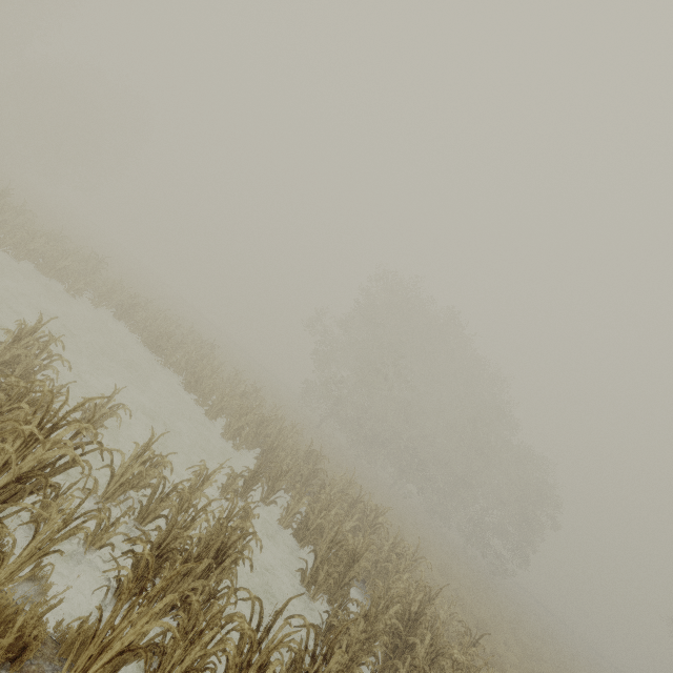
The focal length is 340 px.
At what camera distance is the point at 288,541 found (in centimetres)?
1011

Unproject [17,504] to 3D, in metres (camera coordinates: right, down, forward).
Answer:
(-3.24, 1.70, 3.41)

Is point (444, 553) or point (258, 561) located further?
point (444, 553)

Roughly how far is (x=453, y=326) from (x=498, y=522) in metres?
19.4

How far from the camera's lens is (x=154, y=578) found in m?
4.83

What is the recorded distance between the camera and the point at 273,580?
805cm

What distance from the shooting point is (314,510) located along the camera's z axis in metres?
9.96

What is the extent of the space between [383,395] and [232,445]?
20425 millimetres

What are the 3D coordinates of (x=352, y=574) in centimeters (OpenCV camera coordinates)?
(39, 571, 806)

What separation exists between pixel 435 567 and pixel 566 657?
1452 cm

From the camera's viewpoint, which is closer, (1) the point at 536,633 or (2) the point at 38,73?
(1) the point at 536,633

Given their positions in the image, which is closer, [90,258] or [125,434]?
[125,434]

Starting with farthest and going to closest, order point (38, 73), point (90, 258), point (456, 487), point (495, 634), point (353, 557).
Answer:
1. point (38, 73)
2. point (456, 487)
3. point (90, 258)
4. point (495, 634)
5. point (353, 557)

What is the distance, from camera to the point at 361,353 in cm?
2998

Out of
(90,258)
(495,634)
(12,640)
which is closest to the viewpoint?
(12,640)

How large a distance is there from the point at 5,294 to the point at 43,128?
3293 centimetres

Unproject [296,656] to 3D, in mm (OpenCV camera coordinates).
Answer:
(-533, 4219, 4434)

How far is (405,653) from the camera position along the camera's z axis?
23.2 ft

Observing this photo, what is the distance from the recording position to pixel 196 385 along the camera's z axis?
585 inches

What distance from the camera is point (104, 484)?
7.08 metres

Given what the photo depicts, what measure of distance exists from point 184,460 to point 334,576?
18.2 feet

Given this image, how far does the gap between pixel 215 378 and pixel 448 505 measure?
26126 mm
